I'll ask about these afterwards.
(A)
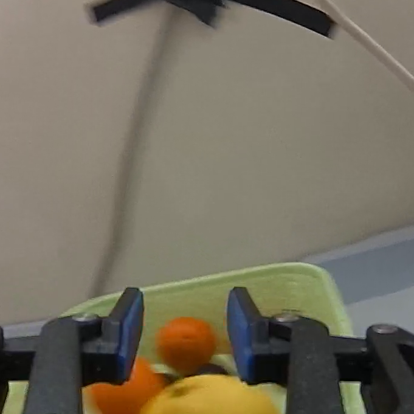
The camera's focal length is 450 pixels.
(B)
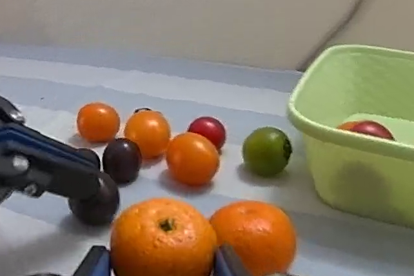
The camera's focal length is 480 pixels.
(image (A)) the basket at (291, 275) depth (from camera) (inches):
11
